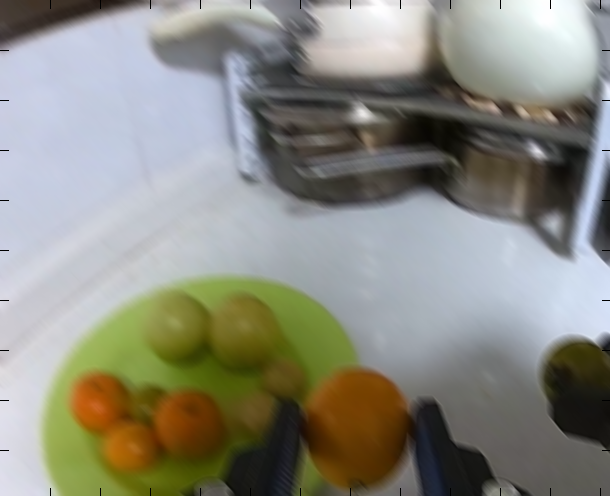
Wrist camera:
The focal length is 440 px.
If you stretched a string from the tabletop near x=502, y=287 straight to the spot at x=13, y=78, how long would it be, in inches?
18.5 inches
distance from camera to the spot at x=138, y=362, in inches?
12.1 inches
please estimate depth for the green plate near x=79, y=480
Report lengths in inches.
8.3 inches
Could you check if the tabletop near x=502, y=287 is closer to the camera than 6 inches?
No
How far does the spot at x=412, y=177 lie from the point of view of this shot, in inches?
18.9 inches
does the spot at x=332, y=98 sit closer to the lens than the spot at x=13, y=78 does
No
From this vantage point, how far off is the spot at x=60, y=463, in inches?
8.7 inches
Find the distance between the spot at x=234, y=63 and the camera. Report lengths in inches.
18.3 inches
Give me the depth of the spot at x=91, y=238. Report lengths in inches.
15.9 inches
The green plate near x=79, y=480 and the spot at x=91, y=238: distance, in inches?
10.0 inches
